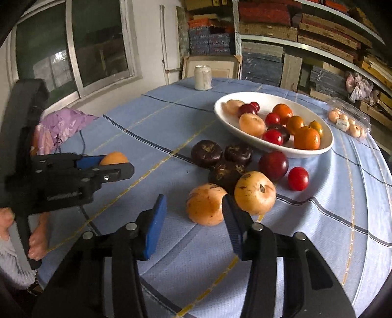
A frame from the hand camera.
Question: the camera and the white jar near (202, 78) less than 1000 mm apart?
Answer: Yes

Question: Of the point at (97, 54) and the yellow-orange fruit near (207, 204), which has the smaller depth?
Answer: yellow-orange fruit near (207, 204)

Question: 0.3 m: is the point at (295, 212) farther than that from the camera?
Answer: No

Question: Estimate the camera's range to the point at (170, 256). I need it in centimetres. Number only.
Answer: 12.5

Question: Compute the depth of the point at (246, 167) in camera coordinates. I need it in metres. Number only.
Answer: 0.205

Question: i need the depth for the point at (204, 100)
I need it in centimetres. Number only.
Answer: 42.2

